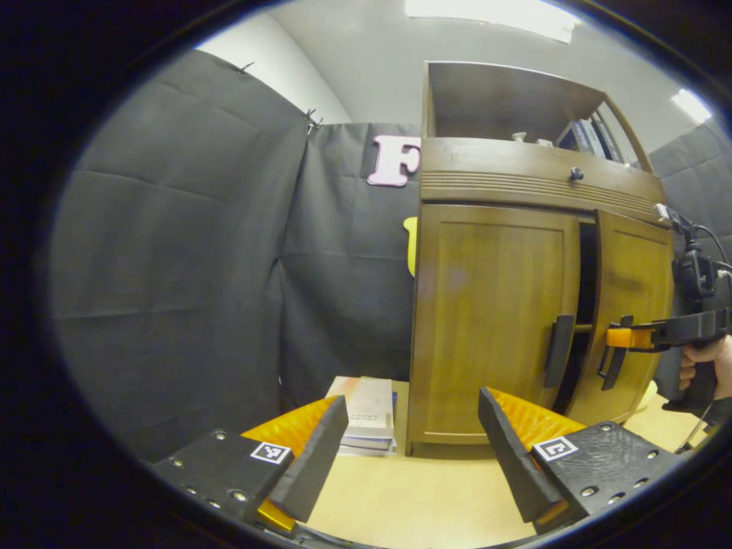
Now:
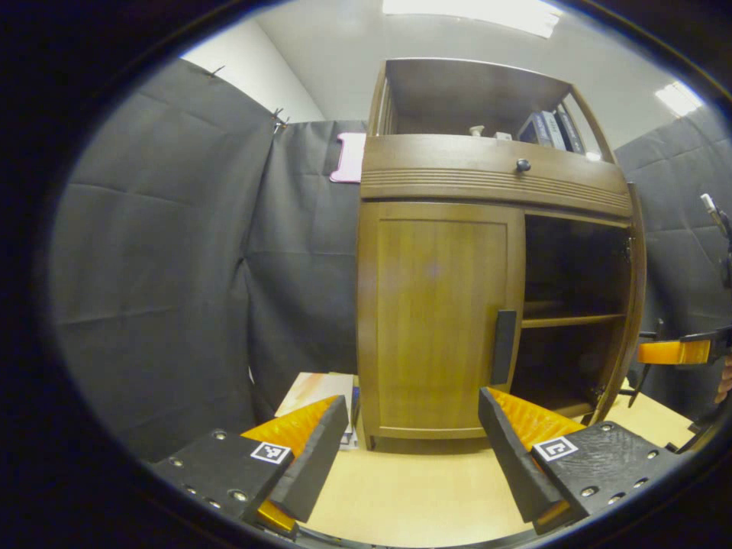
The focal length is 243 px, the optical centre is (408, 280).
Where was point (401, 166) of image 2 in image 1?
[459, 169]
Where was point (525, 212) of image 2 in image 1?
[579, 220]
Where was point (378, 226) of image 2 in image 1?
[440, 228]
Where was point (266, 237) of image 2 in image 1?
[303, 238]
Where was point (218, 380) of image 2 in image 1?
[246, 381]
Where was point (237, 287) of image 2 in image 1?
[271, 287]
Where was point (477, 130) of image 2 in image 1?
[519, 136]
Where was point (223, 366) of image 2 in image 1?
[252, 367]
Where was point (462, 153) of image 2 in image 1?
[517, 159]
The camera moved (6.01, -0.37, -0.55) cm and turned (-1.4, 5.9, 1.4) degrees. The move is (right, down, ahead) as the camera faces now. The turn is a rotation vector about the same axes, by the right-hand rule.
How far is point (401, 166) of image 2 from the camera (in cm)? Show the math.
In image 1: (459, 169)
Lens distortion: too large to triangulate
Estimated depth: about 40.0 cm
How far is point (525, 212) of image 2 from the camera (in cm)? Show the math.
In image 1: (579, 220)
Lens distortion: too large to triangulate
Estimated depth: about 39.8 cm
